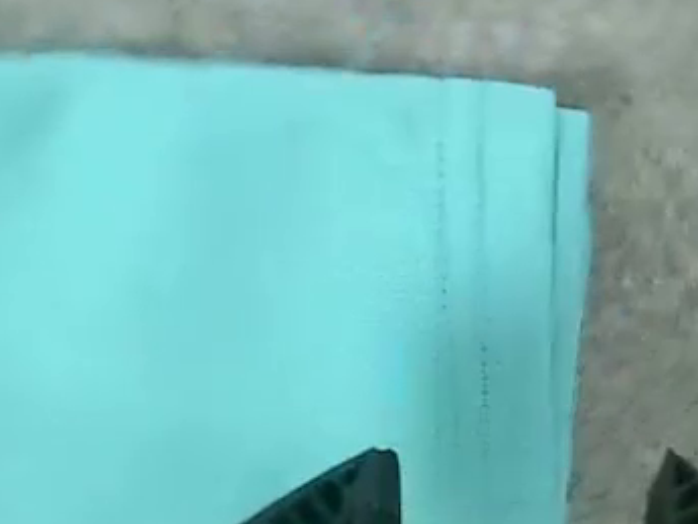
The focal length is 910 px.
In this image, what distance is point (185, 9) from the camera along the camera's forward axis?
170mm

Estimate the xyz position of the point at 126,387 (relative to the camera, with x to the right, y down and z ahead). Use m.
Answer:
(-0.037, 0.021, 0.159)

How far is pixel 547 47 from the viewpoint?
17.9 cm

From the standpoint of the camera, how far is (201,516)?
0.161 metres

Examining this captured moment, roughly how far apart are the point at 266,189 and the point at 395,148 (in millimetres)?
24

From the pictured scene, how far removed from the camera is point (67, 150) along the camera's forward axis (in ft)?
0.513

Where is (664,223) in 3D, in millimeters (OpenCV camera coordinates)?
(66, -8, 186)

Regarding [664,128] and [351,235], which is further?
[664,128]

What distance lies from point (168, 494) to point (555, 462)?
74 mm

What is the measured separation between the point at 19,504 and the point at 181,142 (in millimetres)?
66

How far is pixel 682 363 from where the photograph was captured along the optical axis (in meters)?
0.189

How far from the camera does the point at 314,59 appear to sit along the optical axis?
0.173m

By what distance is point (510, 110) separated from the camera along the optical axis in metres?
0.170

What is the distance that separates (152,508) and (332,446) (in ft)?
0.105

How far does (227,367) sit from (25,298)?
1.34 inches

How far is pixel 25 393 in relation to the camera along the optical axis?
0.518 ft

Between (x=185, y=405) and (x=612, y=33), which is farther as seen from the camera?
(x=612, y=33)

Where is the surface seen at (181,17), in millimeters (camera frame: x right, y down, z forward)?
(-29, -43, 170)

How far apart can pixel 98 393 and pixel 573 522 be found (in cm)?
10.0

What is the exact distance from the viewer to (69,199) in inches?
6.17

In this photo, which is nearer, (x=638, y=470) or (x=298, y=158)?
(x=298, y=158)
